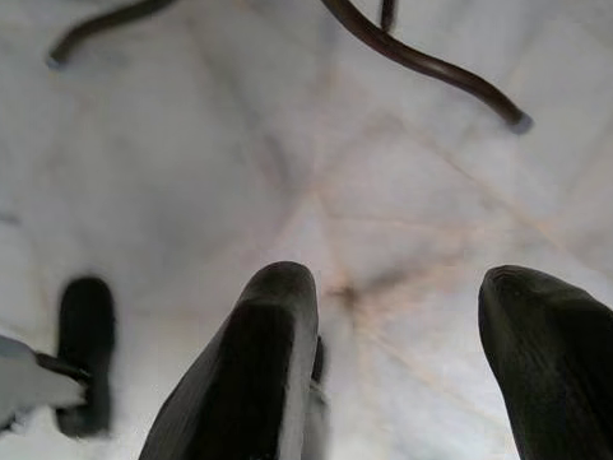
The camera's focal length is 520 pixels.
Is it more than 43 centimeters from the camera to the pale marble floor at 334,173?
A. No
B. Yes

B. Yes

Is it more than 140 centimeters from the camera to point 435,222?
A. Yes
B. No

B. No

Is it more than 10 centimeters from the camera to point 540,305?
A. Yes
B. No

B. No

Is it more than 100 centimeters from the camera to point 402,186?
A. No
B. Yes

A. No

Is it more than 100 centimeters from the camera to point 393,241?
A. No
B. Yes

A. No

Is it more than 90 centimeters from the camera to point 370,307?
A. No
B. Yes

A. No

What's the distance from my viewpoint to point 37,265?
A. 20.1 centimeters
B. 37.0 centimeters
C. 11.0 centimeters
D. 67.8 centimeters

D. 67.8 centimeters

